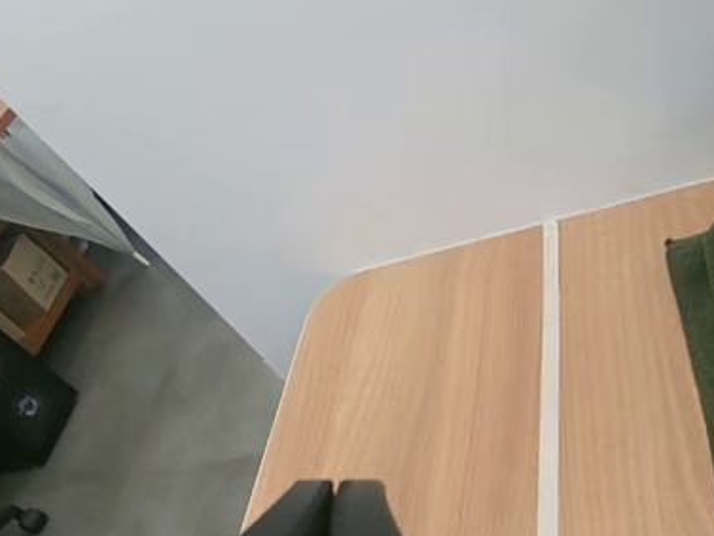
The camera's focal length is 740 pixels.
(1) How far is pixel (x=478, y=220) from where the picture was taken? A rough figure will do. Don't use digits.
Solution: Two feet.
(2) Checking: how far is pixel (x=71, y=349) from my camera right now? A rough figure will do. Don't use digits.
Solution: Eight feet.
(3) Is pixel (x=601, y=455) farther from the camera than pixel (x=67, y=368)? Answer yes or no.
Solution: No.
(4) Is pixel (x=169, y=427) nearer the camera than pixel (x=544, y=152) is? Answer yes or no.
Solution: No.
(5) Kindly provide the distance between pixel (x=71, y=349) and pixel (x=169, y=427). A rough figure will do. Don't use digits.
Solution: Two feet.
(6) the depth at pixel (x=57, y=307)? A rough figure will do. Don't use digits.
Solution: Eight feet.
